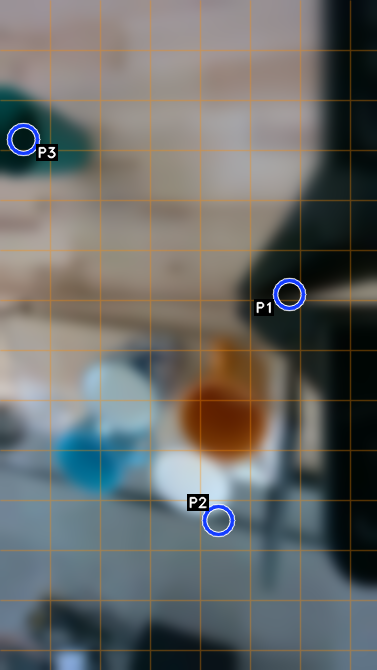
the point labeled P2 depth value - 173.3 cm
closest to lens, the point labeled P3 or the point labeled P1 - the point labeled P1
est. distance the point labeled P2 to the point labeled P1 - 191.5 cm
